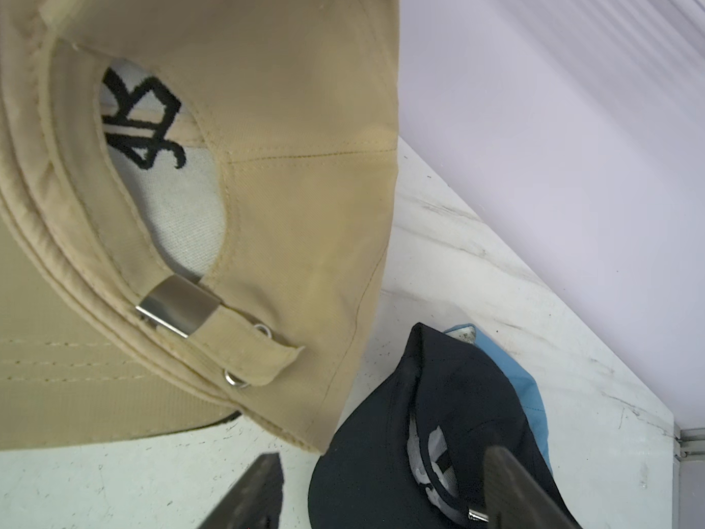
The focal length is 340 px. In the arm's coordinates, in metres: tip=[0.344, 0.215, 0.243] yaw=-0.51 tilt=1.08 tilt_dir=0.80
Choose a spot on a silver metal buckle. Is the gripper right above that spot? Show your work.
Silver metal buckle: at (178, 305)
Spot straight below the gripper: (253, 488)
Offset right in the image ~ -0.064 m
Offset up in the image ~ 0.047 m
Image right, in the arm's axes = (cos(yaw), sin(yaw)) = (cos(-0.51), sin(-0.51)) = (0.873, -0.488)
Image up, in the arm's axes = (-sin(yaw), cos(yaw)) = (0.488, 0.873)
Move = offset right * image right + offset up * image up = -0.064 * (0.873, -0.488) + 0.047 * (0.488, 0.873) = (-0.033, 0.072) m
Target = tip + move = (0.344, 0.215) + (-0.033, 0.072) = (0.311, 0.287) m
Distance to move = sqrt((-0.033)**2 + 0.072**2) = 0.079 m
Lined up (within 0.02 m)? 0.079 >= 0.02, so no
